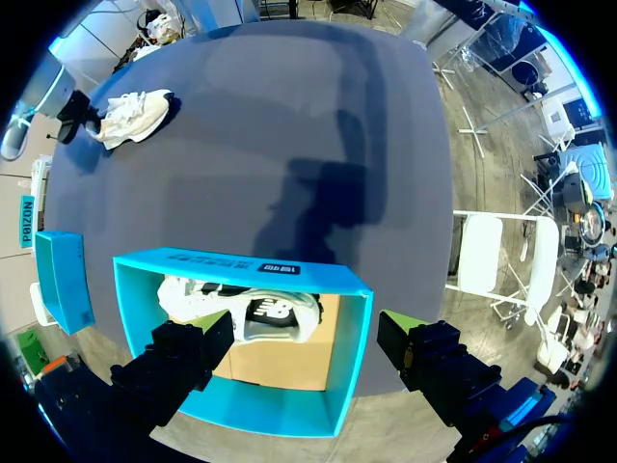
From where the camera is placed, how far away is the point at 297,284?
0.717 ft

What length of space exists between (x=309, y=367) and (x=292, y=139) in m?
0.443

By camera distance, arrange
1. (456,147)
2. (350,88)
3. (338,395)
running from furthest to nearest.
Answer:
(456,147), (350,88), (338,395)

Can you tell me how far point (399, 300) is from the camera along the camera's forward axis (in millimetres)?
357

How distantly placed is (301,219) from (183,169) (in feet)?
0.846

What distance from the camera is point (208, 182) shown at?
340 mm

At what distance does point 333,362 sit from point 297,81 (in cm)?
56.3

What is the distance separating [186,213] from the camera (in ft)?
1.120

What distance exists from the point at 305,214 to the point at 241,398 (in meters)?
0.390

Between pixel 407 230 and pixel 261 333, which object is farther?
pixel 407 230

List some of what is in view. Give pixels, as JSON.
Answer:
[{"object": "teal shoebox", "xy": [241, 265]}]

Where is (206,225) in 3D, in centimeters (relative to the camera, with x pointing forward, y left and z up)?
(34.3, 18.4, 2.0)

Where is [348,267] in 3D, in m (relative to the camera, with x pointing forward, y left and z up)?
(0.349, -0.073, -0.055)

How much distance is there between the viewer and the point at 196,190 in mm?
340

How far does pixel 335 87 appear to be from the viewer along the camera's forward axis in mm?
334

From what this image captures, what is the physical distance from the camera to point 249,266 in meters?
0.275

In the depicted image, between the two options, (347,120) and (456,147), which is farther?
(456,147)

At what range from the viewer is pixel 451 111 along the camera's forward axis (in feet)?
3.515
